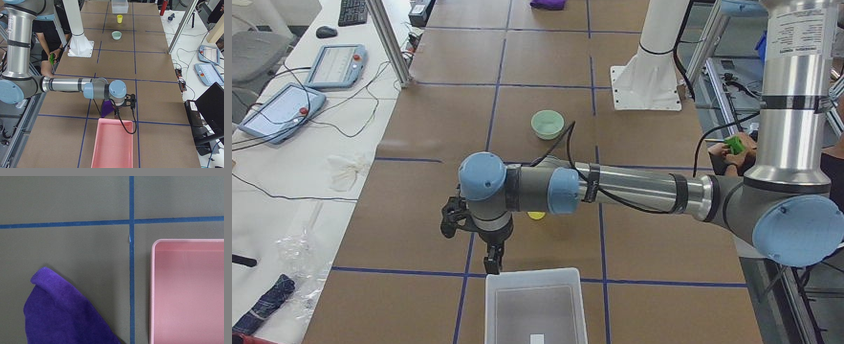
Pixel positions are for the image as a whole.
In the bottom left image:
farther target (the pink bin at (152, 291), the purple cloth at (66, 316)):
The purple cloth
point (158, 274) camera distance:
13.5 inches
point (122, 217) camera depth:
14.0 inches
measured depth of point (137, 336):
13.8 inches
viewer distance to point (145, 194):
13.8 inches
